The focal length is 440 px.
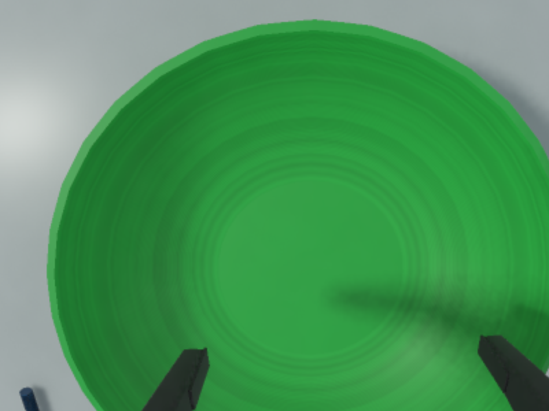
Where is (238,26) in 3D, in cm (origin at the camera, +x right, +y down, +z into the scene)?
(-1.5, -6.8, 15.8)

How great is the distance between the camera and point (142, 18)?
6.28 inches

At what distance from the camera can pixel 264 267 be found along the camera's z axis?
172 millimetres

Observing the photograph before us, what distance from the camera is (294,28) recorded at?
0.111 meters

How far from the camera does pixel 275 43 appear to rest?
0.116m

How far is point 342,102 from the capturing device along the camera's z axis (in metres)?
0.142

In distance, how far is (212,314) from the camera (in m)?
0.176

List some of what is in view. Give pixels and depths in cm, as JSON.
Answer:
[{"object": "bowl", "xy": [310, 260], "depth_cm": 17.0}]

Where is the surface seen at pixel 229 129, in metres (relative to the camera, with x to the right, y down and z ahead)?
(-0.015, -0.026, 0.149)

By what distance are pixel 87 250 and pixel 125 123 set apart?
46mm

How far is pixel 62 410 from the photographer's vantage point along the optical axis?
199 mm

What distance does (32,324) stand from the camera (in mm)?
189
